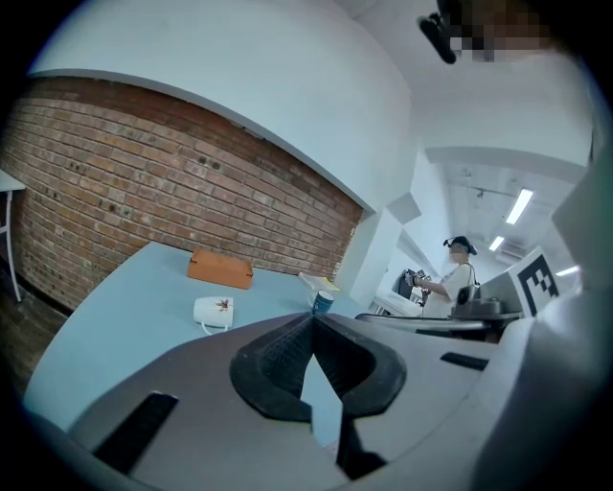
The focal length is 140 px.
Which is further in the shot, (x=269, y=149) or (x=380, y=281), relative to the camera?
(x=380, y=281)

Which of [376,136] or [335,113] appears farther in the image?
[376,136]

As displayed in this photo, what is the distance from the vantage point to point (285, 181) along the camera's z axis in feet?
2.486

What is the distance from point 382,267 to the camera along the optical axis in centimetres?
116.6

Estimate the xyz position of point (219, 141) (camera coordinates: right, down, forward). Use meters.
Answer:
(-0.412, -0.481, 0.530)

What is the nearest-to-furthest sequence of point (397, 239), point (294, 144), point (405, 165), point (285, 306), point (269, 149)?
point (285, 306)
point (294, 144)
point (269, 149)
point (405, 165)
point (397, 239)

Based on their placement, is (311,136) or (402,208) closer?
(311,136)

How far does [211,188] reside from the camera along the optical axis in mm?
579

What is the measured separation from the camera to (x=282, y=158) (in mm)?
707

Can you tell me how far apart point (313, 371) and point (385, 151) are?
132.8 cm

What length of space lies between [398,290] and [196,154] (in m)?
2.565

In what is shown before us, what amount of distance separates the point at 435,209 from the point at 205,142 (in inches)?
110.49

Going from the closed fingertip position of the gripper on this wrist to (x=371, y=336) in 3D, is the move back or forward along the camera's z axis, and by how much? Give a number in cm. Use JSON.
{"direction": "back", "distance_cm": 4.4}

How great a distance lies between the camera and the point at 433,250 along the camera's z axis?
2234mm

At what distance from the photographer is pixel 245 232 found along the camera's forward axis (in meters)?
0.723

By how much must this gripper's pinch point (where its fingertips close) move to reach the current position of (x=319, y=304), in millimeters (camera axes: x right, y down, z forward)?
(38, 190, 444)

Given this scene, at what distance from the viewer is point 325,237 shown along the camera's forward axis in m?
1.007

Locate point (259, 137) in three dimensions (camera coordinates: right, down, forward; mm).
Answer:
(-246, -538, 612)

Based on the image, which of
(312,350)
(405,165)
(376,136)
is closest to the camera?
(312,350)

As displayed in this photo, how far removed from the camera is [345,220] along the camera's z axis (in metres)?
1.062

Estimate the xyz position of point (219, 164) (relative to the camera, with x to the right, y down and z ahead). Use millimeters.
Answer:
(-413, -374, 566)

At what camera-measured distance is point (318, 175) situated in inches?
33.30

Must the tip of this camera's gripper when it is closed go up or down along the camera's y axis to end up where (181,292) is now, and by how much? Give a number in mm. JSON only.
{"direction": "down", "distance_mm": 92}

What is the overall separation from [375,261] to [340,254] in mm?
293

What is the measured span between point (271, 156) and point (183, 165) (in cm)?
43.0

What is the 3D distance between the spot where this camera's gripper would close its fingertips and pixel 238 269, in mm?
490

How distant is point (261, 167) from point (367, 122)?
2.528 ft
